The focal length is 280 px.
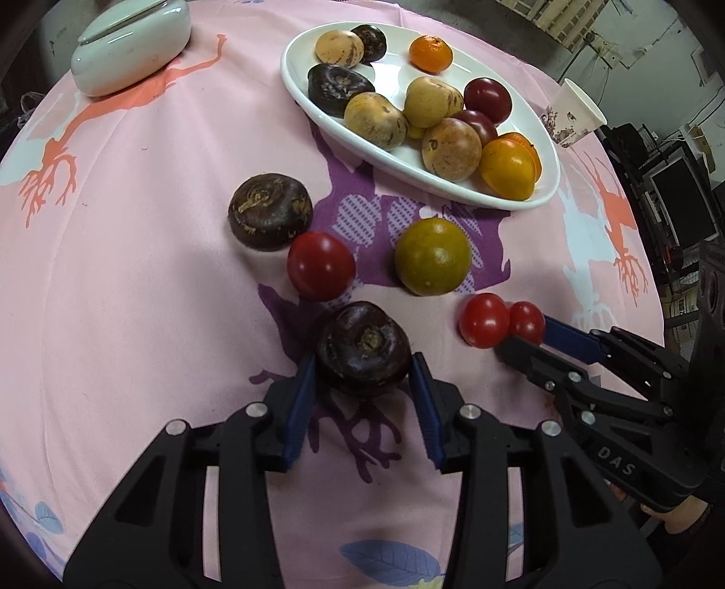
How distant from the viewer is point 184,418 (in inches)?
3.98

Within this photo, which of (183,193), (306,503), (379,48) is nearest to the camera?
(306,503)

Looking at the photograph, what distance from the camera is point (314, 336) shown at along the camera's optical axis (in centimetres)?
12.8

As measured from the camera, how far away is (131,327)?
0.338ft

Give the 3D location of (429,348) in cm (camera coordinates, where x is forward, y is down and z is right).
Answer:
(14.3, 3.2, 3.5)

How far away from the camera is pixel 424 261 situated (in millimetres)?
125

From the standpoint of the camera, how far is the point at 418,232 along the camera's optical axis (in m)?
0.13

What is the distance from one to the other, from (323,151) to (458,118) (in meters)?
0.10

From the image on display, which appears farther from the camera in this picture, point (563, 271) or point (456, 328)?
point (563, 271)

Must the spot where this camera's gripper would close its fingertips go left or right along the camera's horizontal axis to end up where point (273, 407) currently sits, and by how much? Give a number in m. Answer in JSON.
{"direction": "left", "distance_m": 0.029}

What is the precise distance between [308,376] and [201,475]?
0.06 metres

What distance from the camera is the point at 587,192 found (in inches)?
9.56

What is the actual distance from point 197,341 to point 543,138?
12.94 inches

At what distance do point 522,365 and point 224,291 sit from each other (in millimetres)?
157

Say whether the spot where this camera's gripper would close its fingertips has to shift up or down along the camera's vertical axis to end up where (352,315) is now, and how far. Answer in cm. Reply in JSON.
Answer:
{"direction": "up", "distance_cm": 2.3}

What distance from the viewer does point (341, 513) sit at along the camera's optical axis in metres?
0.11

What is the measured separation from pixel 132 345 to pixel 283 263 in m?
0.09

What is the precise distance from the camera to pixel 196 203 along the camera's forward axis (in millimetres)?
128

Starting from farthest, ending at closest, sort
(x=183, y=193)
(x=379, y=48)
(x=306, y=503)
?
1. (x=379, y=48)
2. (x=183, y=193)
3. (x=306, y=503)

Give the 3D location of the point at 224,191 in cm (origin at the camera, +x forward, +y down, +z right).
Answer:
(13.5, -5.4, -7.6)

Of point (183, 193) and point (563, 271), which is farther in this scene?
point (563, 271)

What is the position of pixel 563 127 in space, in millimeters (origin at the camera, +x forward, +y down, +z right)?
(225, -191, 238)

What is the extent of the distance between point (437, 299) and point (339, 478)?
10.8 centimetres

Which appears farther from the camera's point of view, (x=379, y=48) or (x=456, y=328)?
(x=379, y=48)

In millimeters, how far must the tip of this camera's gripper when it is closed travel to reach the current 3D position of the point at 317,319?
29

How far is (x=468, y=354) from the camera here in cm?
14.7

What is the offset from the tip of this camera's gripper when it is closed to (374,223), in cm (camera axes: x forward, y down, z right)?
(2.4, -7.2, 0.7)
